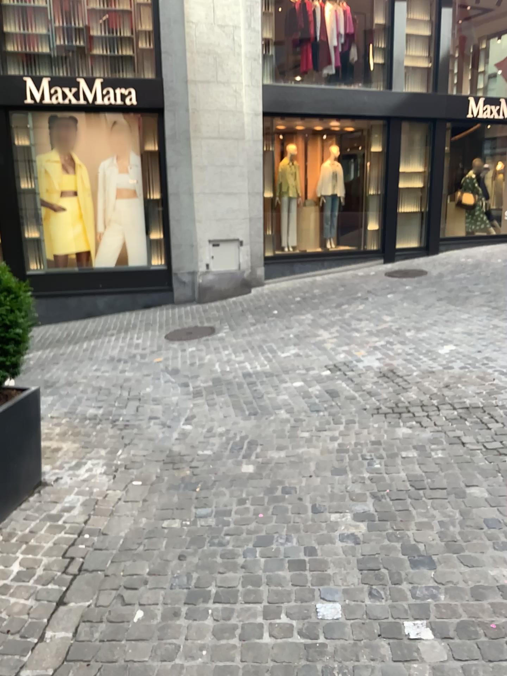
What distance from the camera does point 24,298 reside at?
3008 millimetres

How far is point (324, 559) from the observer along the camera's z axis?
96.7 inches

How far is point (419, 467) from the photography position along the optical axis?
3271mm

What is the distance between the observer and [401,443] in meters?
3.63

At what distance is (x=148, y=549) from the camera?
2.67 m

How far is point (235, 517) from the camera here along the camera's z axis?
9.48ft

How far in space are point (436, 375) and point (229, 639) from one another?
3.40 m

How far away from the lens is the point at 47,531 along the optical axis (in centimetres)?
283

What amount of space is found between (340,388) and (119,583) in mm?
2845

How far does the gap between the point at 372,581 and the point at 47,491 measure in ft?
6.28

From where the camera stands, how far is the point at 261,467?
348 cm

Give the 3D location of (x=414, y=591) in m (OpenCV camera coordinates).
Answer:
(0.63, 1.01, 2.19)

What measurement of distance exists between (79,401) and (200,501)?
2.15 m

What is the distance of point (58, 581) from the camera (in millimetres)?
2455

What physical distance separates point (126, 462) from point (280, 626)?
1871 mm

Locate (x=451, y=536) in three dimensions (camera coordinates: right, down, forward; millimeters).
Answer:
(902, 931, 2555)

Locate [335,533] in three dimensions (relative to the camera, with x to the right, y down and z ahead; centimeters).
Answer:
(39, 96, 266)
